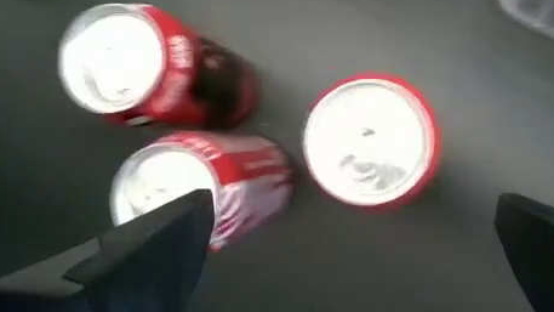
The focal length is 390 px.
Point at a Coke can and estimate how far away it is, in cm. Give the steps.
Location: (146, 73)
Edges: (156, 120), (160, 10)
Span in pixels = √((160 - 156)² + (120 - 10)²) = 110 px
True span ≈ 5.8 cm
Depth = focal length × true span / span in pixels = 390 × 5.8 / 110 = 20.6 cm
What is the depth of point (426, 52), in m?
0.286
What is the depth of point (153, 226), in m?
0.078
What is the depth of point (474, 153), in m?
0.277
